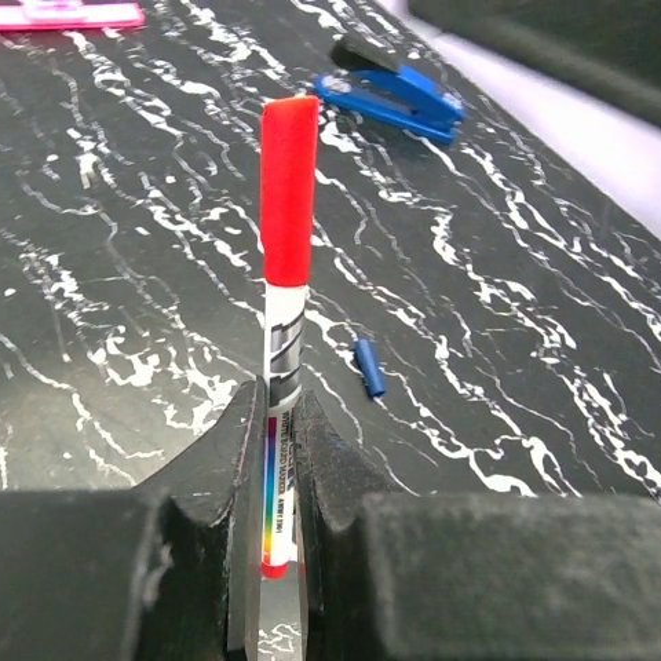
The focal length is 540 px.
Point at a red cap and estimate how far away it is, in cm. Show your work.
Location: (288, 159)
Endpoints: (283, 286), (291, 98)
Apparent span = √((291 - 283)² + (286 - 98)²) = 188 px
Actual span ≈ 4.1 cm
Depth = focal length × actual span / apparent span = 540 × 4.1 / 188 = 11.8 cm
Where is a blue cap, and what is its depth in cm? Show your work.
Location: (365, 351)
Endpoints: (360, 341), (379, 395)
Apparent span = √((379 - 360)² + (395 - 341)²) = 57 px
Actual span ≈ 4.2 cm
Depth = focal length × actual span / apparent span = 540 × 4.2 / 57 = 39.8 cm
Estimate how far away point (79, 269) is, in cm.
37.1
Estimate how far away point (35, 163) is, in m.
0.406
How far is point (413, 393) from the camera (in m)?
0.392
